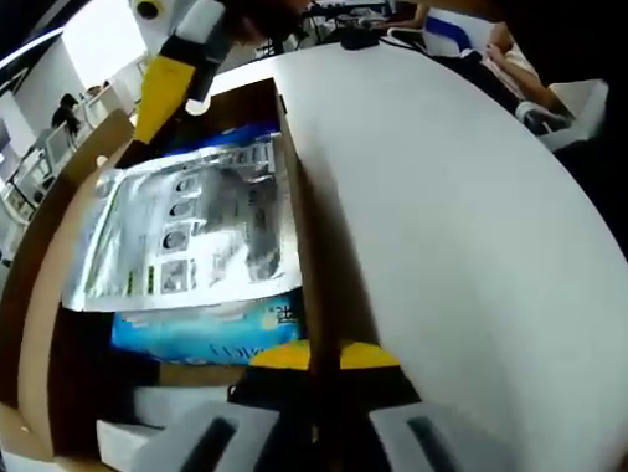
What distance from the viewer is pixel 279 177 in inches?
6.46

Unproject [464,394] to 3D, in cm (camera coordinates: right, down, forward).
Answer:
(9.0, 9.7, 11.7)

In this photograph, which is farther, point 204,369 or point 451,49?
point 451,49

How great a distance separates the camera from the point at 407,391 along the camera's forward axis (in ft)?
0.229

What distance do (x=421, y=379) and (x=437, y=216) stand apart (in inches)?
4.94

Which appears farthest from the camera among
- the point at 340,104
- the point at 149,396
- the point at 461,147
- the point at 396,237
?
the point at 340,104

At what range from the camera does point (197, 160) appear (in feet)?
0.590

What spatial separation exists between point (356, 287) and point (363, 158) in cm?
13.6

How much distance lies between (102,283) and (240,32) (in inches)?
8.25

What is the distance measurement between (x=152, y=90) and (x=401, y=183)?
20.6 cm

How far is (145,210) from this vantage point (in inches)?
6.11

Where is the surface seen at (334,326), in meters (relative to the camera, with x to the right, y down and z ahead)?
(0.013, 0.058, 0.162)

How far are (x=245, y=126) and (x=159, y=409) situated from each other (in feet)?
0.775

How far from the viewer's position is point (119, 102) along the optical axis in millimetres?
3037

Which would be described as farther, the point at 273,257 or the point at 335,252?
the point at 335,252

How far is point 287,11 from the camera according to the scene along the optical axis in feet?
0.516

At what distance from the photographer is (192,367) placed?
0.490 ft

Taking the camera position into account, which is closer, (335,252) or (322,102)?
(335,252)

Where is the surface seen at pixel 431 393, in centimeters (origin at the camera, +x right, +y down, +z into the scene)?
(6.9, 9.5, 12.4)

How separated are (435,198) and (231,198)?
163 millimetres

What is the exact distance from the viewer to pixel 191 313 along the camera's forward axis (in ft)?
0.387

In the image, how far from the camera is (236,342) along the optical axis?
11.6 centimetres

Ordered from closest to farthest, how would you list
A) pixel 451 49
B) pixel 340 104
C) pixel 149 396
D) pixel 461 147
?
1. pixel 149 396
2. pixel 461 147
3. pixel 340 104
4. pixel 451 49
